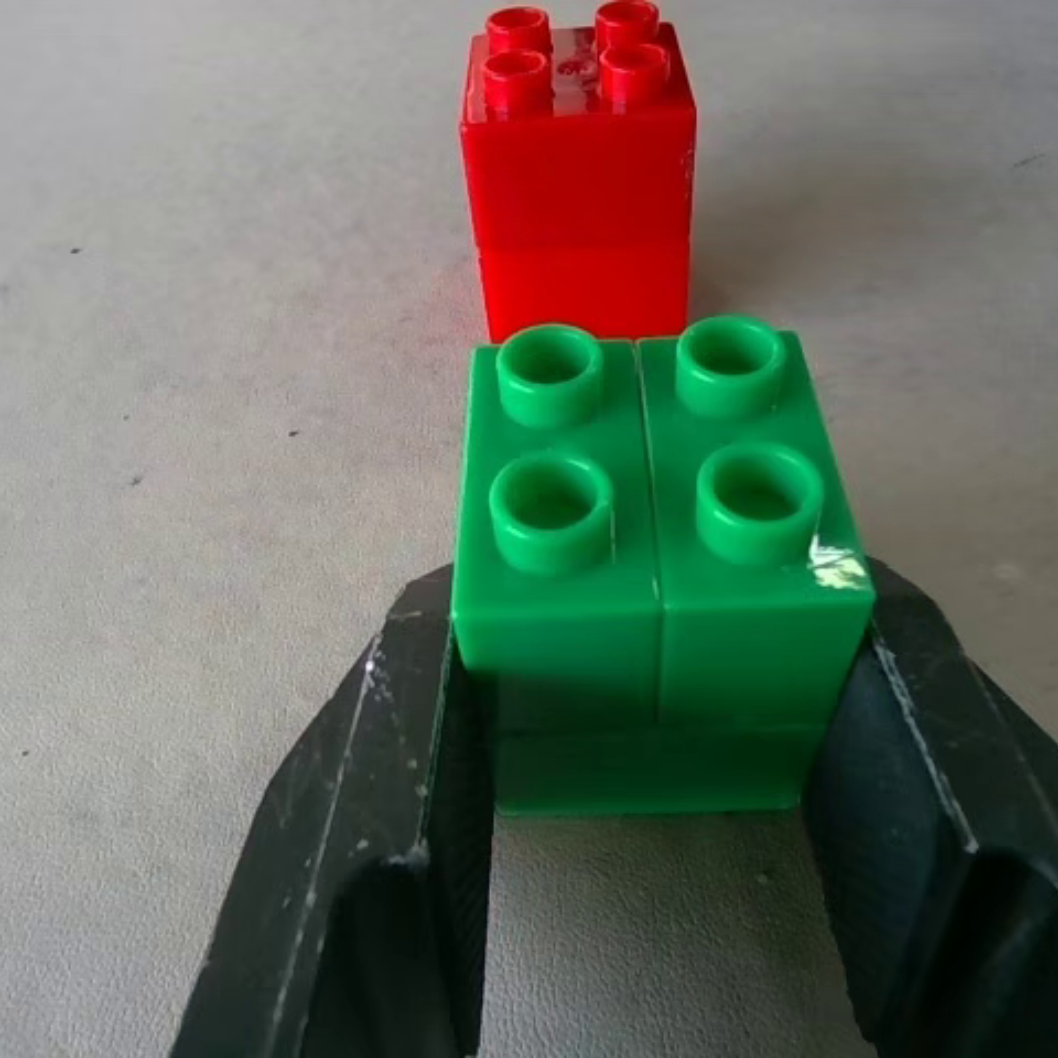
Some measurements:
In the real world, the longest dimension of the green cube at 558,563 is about 4 cm.
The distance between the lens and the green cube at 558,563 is 7 cm.
